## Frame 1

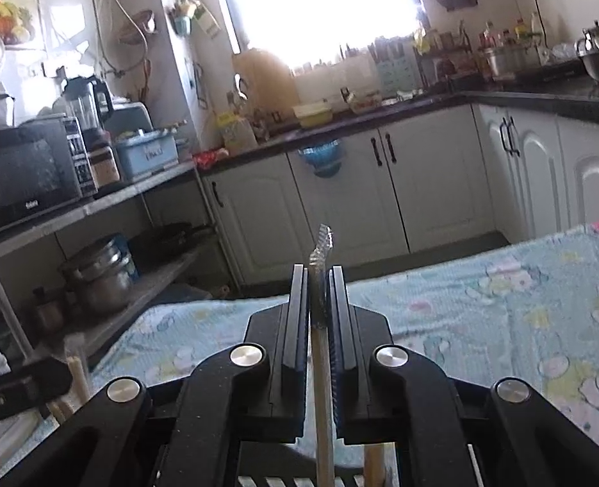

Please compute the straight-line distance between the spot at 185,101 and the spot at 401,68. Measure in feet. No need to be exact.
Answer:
4
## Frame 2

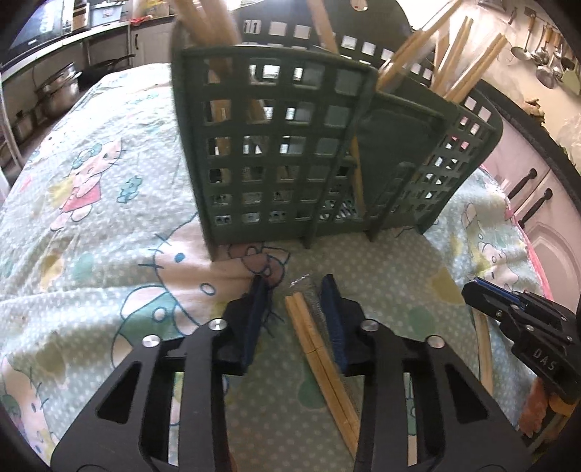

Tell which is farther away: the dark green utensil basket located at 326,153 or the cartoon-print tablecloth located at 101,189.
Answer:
cartoon-print tablecloth
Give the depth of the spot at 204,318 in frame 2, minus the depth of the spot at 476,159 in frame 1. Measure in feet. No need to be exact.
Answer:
-5
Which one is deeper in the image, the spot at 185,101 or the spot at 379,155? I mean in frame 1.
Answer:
spot at 185,101
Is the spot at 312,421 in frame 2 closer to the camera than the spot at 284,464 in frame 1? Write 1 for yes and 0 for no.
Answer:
1
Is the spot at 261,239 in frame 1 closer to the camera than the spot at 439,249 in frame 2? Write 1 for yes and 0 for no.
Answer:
0
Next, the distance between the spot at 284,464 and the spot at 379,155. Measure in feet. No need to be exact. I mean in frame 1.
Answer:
5
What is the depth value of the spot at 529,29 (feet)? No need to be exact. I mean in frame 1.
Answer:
5
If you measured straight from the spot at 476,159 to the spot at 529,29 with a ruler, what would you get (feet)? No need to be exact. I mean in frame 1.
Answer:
3
